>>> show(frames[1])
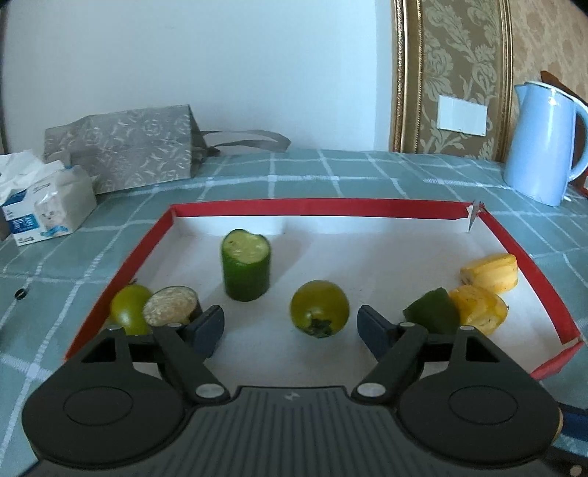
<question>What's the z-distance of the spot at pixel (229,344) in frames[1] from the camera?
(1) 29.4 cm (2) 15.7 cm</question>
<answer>(2) 15.7 cm</answer>
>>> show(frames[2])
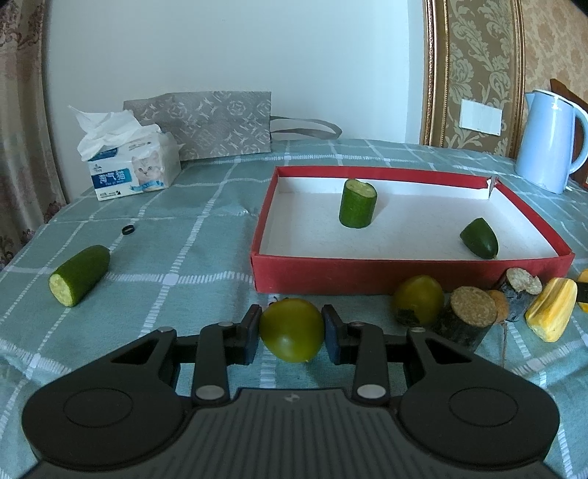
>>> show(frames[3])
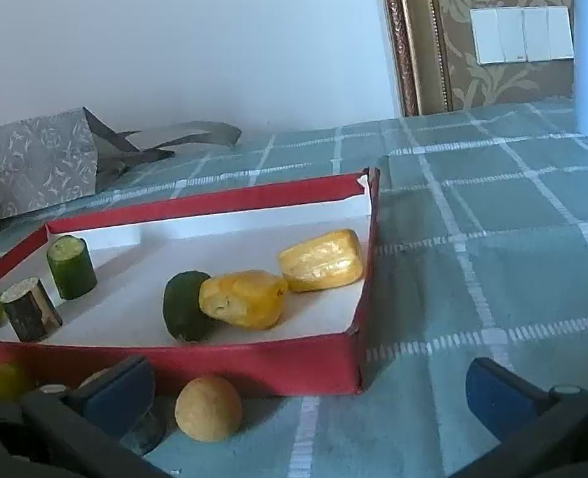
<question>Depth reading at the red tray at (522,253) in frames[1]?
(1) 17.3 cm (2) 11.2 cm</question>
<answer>(1) 17.3 cm</answer>
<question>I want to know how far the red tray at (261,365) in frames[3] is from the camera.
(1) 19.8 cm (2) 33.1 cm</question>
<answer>(1) 19.8 cm</answer>
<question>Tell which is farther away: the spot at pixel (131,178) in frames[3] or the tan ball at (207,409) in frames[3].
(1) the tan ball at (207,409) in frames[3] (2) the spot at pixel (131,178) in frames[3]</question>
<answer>(2) the spot at pixel (131,178) in frames[3]</answer>
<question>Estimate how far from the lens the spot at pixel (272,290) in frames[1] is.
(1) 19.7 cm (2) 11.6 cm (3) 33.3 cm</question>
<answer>(1) 19.7 cm</answer>
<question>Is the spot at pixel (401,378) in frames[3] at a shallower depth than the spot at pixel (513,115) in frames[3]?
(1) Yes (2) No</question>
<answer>(1) Yes</answer>
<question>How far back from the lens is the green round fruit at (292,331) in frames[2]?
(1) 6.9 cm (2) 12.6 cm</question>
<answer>(2) 12.6 cm</answer>
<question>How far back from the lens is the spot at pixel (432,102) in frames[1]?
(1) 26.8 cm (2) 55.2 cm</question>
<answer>(2) 55.2 cm</answer>
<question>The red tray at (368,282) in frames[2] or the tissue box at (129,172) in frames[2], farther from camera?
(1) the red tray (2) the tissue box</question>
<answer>(2) the tissue box</answer>
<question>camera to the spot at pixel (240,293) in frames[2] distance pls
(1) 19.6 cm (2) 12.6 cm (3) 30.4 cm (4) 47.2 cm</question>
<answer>(1) 19.6 cm</answer>
